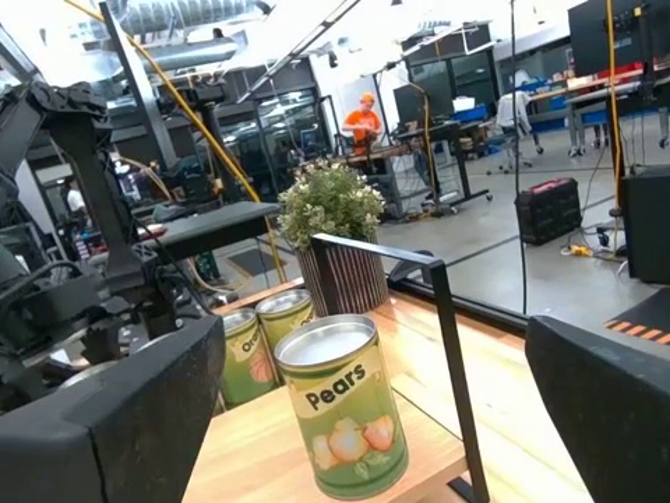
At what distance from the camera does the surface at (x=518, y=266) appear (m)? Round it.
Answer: 2.8
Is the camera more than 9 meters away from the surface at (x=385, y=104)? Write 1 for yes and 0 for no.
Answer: 0
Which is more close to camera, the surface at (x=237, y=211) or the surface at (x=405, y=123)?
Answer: surface at (x=237, y=211)
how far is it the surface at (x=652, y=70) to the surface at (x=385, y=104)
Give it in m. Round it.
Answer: 2.8
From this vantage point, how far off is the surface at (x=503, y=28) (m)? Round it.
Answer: 4.8
